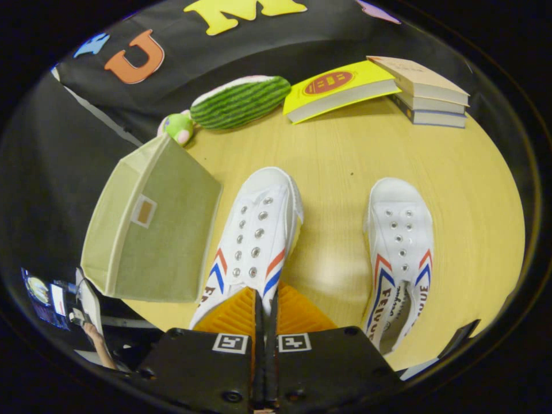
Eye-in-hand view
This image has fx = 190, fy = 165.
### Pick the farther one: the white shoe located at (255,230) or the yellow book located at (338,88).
The yellow book.

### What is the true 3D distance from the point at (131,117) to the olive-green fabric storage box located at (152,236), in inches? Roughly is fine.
38 in.

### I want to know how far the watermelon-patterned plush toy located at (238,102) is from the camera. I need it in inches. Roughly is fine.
15 in.

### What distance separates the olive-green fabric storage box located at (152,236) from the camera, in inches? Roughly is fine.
8 in.

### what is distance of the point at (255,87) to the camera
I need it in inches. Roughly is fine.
14 in.

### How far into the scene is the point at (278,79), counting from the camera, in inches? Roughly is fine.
14 in.

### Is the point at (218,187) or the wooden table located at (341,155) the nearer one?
The wooden table located at (341,155).

